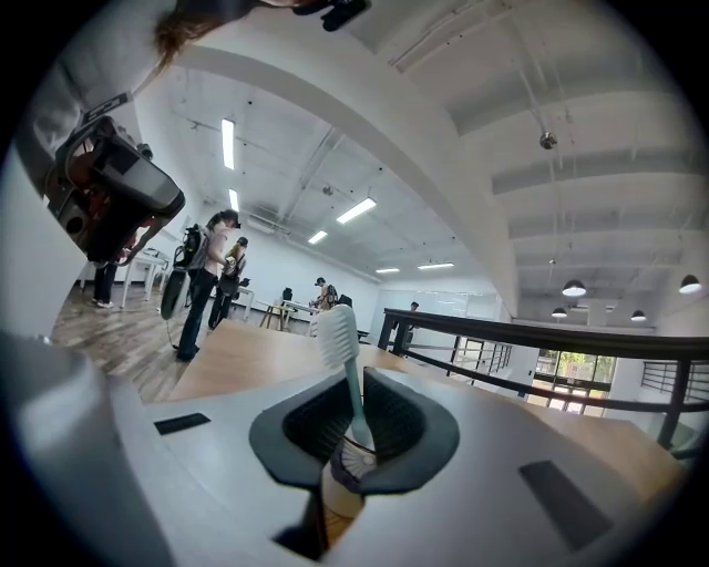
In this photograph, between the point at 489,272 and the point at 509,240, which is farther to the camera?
the point at 509,240

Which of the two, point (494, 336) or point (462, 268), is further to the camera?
point (462, 268)

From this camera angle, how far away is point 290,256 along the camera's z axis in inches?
261.28

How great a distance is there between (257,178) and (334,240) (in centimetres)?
390.1

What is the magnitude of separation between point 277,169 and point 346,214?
6.785 feet

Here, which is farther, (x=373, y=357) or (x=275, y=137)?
(x=275, y=137)

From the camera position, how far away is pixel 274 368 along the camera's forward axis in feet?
1.117

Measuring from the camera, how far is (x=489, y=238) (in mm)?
2418

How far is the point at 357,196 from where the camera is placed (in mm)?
4128

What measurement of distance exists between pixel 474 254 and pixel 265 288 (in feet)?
21.952

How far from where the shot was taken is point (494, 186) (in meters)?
2.550

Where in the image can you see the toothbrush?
(338, 337)

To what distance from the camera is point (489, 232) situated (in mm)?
2436

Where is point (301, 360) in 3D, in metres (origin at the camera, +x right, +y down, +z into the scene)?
(-0.162, 0.223, 0.455)

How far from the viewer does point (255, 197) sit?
183.34 inches

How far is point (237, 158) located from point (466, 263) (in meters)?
7.481

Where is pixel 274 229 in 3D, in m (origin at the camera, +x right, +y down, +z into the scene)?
(-3.136, -2.063, 5.811)

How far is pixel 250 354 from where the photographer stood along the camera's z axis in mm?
365
